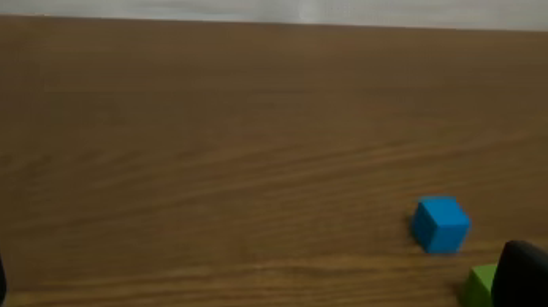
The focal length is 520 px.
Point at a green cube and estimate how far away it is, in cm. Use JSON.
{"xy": [477, 295], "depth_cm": 30.6}
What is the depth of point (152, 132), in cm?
43.3
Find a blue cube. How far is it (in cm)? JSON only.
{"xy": [441, 223], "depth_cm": 34.3}
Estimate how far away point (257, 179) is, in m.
0.40
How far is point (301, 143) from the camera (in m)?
0.45
